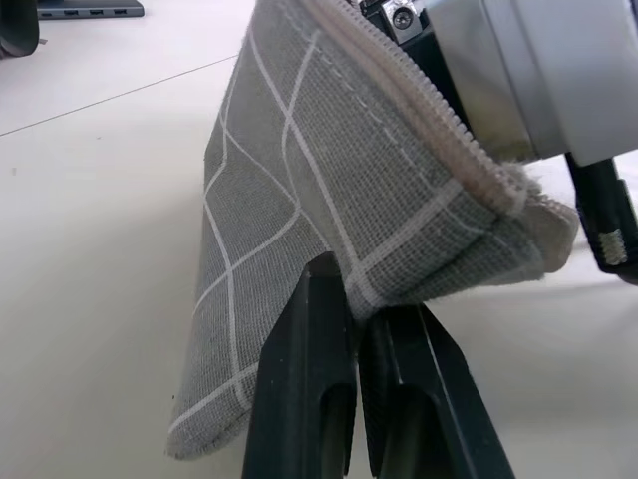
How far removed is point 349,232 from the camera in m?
0.072

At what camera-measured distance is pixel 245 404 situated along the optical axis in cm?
8.8

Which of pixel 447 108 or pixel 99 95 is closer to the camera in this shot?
pixel 447 108

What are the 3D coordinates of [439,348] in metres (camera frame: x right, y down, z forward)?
(0.019, 0.017, 0.061)

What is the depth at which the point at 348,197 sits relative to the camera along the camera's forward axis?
0.073 metres

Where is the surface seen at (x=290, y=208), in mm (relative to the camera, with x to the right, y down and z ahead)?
(-8, -10, 118)

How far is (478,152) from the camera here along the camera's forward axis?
57 mm

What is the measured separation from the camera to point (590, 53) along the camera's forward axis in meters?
0.069

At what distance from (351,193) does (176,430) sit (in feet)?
0.227

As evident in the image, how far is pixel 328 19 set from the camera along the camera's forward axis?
78 millimetres

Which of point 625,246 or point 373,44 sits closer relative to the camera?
point 373,44

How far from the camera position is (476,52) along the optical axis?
79 millimetres

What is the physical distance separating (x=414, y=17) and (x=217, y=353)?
0.320ft

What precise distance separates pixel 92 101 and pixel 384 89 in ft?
0.969

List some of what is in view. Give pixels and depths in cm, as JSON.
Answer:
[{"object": "grey plaid pouch", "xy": [329, 190], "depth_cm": 7.9}]

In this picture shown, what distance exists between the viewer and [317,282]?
70 mm
